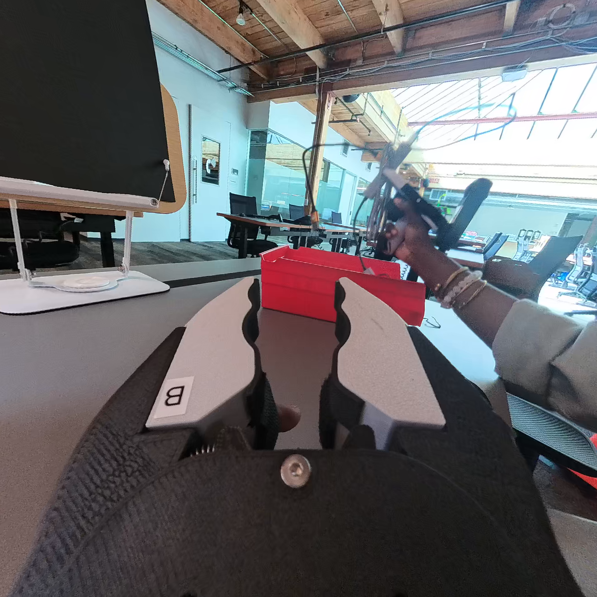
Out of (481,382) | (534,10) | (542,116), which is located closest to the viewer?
(481,382)

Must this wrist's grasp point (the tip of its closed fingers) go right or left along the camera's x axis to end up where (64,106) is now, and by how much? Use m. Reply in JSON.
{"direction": "left", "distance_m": 0.333}

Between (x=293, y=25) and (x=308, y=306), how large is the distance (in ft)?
15.489

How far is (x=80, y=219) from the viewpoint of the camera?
4.479 feet

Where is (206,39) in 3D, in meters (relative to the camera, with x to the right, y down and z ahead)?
(-1.552, -4.367, 4.216)

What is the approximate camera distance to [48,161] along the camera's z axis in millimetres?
346

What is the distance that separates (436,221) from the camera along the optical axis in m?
0.423

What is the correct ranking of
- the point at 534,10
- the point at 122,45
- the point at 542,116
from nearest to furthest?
the point at 122,45 → the point at 534,10 → the point at 542,116

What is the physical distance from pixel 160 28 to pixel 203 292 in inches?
211.65

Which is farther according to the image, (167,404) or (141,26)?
(141,26)

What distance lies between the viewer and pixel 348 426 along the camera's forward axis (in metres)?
0.075

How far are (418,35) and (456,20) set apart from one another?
460mm

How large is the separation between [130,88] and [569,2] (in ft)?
15.367

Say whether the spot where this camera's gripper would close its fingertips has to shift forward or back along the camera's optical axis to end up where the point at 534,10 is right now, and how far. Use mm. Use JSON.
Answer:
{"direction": "forward", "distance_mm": 2620}

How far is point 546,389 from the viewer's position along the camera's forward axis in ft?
1.024

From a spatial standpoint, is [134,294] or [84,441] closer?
[84,441]

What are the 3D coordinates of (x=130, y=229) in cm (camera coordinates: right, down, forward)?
(-32.1, -13.2, 47.8)

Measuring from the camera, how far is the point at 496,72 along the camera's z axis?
123.54 inches

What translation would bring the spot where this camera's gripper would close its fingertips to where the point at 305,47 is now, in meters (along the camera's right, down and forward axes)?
(0.104, -3.712, 3.564)

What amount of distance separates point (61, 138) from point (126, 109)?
0.388 ft

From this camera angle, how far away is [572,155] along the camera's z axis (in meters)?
4.318

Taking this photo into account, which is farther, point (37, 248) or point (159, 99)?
point (37, 248)

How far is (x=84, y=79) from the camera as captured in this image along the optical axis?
0.375 meters

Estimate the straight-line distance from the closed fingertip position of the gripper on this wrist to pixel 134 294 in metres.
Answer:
0.410

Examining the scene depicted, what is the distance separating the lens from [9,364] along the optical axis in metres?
0.244

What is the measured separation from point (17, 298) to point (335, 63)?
218.87 inches

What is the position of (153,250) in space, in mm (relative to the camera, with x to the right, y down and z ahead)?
(-2321, -770, 4016)
